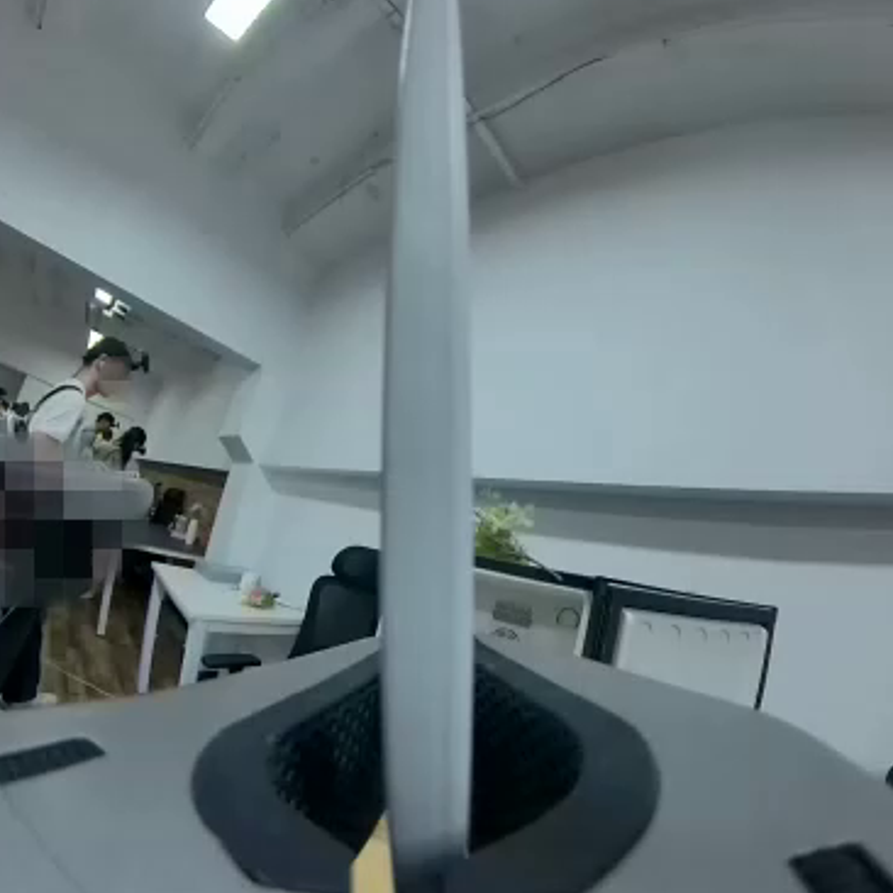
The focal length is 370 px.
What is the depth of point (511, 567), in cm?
56.8
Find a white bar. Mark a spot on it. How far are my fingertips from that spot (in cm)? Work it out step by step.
Where the fingertips would meet: at (414, 633), depth ≈ 10.7 cm
White bar: at (428, 381), depth ≈ 7.2 cm
Forward = object depth - fingertip depth = 7.2 - 10.7 = -3.5 cm
Right of the fingertips ≈ 0.5 cm
Down from the fingertips ≈ -6.9 cm
Distance = √(forward² + right² + down²) = √((-3.5)² + 0.5² + (-6.9)²) = 7.8 cm
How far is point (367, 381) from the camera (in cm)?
178.8
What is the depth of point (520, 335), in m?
1.337
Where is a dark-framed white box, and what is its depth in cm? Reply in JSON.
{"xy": [689, 647], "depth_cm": 44.0}
